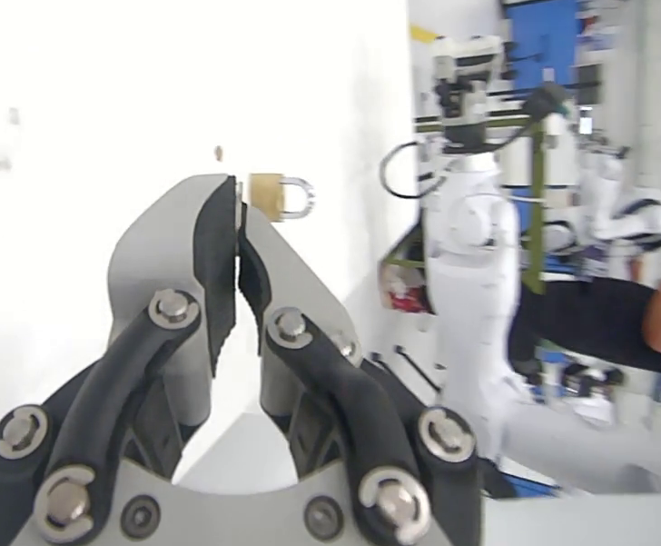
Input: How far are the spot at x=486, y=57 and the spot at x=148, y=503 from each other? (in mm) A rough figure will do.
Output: 644 millimeters
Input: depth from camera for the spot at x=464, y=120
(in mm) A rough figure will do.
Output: 564 millimeters
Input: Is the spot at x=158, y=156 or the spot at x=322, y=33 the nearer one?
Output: the spot at x=158, y=156
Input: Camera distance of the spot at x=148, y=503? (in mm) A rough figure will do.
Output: 63 millimeters
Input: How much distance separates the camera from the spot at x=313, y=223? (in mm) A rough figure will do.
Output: 511 millimeters
